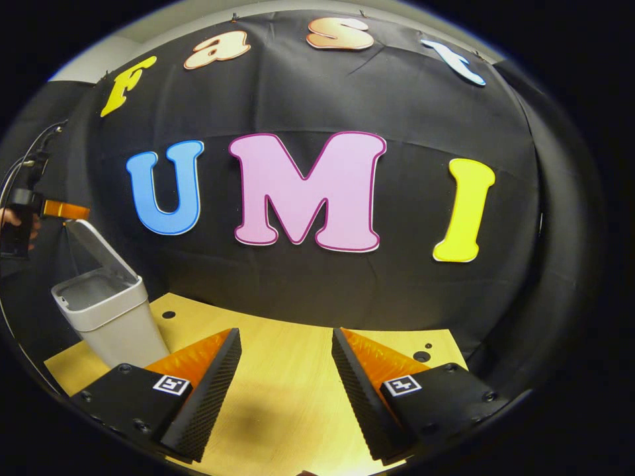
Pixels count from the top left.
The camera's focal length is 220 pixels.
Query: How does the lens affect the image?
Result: The wide fisheye lens curves the scene and leaves the corners dark.
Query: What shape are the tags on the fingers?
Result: The tags on the fingers are square.
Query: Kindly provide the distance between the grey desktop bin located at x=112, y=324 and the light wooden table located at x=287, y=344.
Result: 50.5 cm
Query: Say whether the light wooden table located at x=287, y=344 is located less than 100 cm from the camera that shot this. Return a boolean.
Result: True
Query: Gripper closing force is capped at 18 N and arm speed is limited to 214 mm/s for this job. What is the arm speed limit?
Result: The arm speed limit is 214 mm/s.
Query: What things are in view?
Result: Gripper fingers, open bin, wooden table, colorful letters, black curtain, another gripper held by a hand
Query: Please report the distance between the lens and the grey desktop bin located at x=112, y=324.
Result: 23.8 cm
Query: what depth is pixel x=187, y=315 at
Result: 66.5 cm
